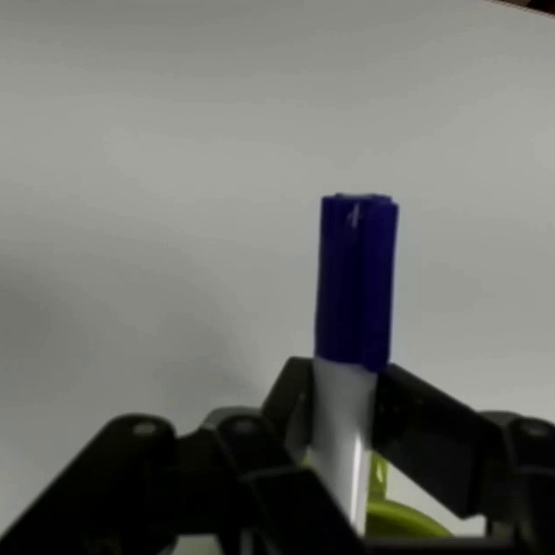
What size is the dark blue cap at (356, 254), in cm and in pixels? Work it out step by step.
True span ≈ 4.0 cm
Edges: (351, 363), (360, 195)
Apparent span = sqrt((360 - 351)^2 + (363 - 195)^2) = 168 px
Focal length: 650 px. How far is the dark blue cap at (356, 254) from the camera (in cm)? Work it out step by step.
Distance from the camera = focal length * true span / apparent span = 650 * 4.0 / 168 = 15.5 cm
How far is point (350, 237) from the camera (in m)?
0.15
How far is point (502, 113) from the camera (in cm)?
30.5
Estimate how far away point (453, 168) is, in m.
0.30
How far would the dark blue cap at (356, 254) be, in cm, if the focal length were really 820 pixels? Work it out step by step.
Distance from the camera = focal length * true span / apparent span = 820 * 4.0 / 168 = 19.5 cm
